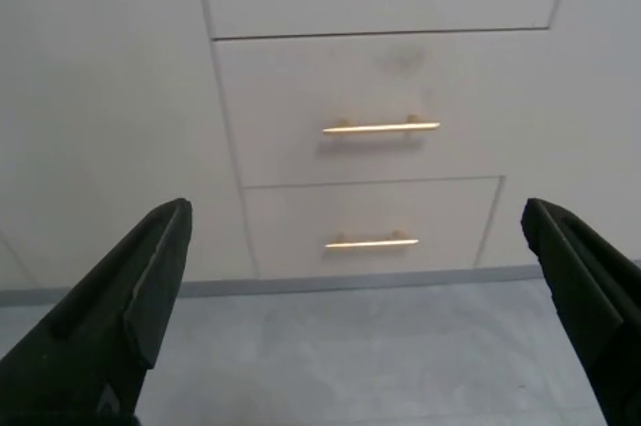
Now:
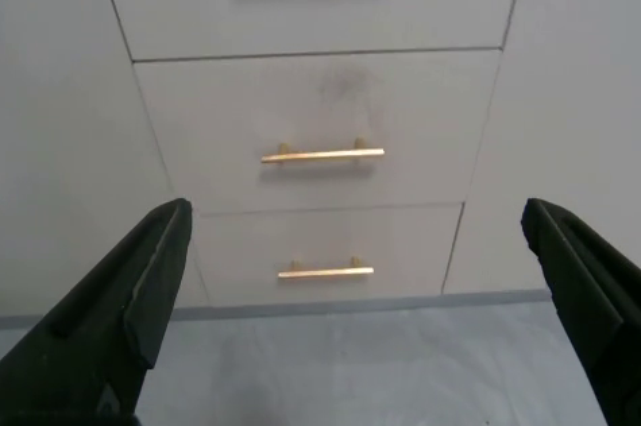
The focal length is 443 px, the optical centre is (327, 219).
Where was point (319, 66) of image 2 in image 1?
[381, 44]
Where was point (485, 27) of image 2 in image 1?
[535, 9]
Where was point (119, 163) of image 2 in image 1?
[190, 135]
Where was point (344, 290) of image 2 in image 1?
[384, 264]
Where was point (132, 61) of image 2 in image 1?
[213, 39]
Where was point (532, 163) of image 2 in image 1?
[569, 139]
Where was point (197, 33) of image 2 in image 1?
[276, 11]
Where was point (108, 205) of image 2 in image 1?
[175, 176]
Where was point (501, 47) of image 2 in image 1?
[547, 28]
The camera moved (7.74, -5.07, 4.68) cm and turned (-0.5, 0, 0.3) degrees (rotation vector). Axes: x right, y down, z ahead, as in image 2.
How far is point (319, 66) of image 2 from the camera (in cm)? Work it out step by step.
Same point in image 1: (381, 44)
Lens distortion: small
Without the rotation = (381, 44) rotated by (0.5, 0, -0.3) degrees = (380, 39)
Shift in x = 380 - 319 = 61 px
Pixels from centre = 380 - 327 = 53 px
Depth = (focal length * move right - pixels from centre * move ahead) / shift = (443 * 7.74 - 53 * 4.68) / 61 = (3428.82 - 248.04) / 61 = 3180.78 / 61 = 52.1 cm
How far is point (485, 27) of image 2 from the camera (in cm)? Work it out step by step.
Same point in image 1: (535, 9)
Lens distortion: small
Without the rotation = (535, 9) rotated by (0.5, 0, -0.3) degrees = (535, 3)
Shift in x = 535 - 485 = 50 px
Pixels from centre = 535 - 327 = 208 px
Depth = (focal length * move right - pixels from centre * move ahead) / shift = (443 * 7.74 - 208 * 4.68) / 50 = (3428.82 - 973.44) / 50 = 2455.38 / 50 = 49.1 cm
